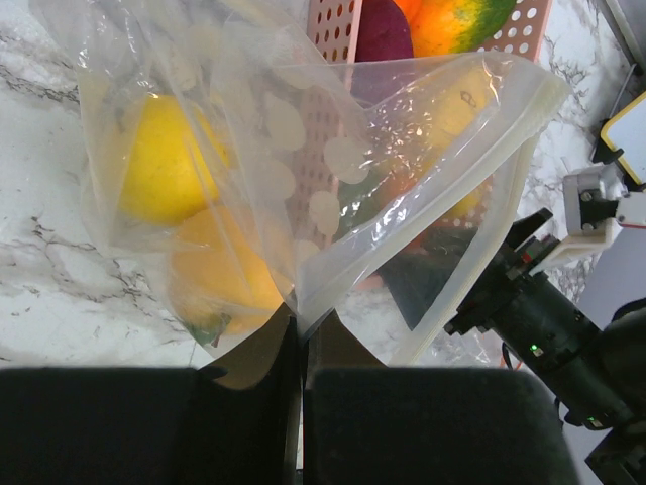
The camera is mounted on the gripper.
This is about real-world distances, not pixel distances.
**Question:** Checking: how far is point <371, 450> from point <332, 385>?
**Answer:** 6 mm

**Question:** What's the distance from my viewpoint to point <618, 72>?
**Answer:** 602 mm

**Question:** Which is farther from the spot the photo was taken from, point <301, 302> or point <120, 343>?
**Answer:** Point <120, 343>

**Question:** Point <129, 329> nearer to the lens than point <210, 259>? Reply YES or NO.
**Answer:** NO

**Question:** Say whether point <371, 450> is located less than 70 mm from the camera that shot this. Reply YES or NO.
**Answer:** YES

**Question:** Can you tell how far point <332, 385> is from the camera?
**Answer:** 33 mm

